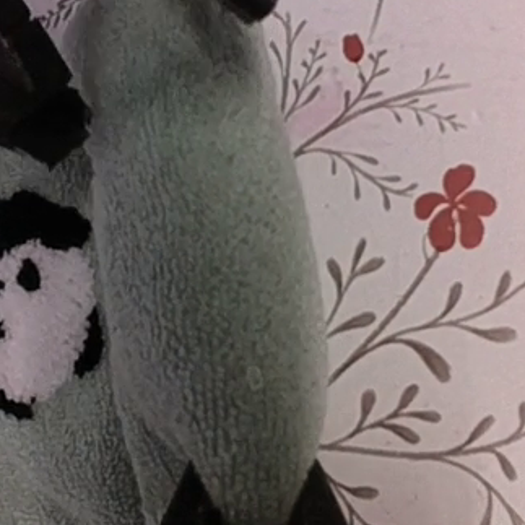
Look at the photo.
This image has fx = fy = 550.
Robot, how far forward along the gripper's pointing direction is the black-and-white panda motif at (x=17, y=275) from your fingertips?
About 2.3 inches
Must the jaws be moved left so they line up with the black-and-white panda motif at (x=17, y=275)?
Yes
